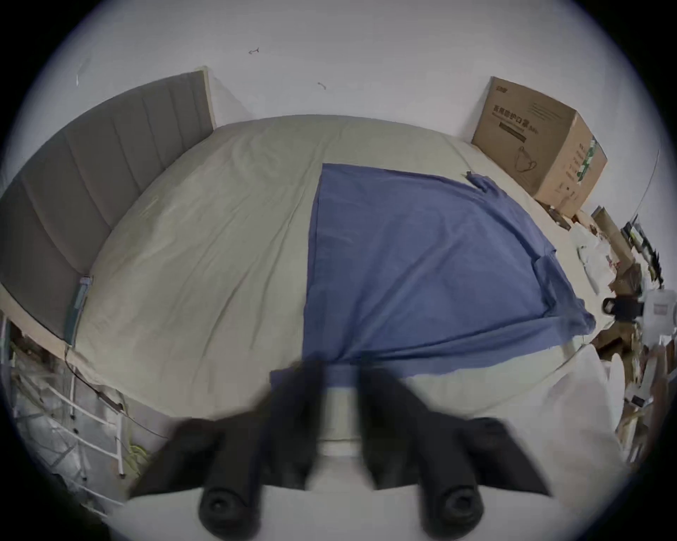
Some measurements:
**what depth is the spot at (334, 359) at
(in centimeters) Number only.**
19.4

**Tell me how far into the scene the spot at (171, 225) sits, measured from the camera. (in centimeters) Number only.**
29.9

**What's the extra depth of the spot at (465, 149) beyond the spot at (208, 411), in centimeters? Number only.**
57.1

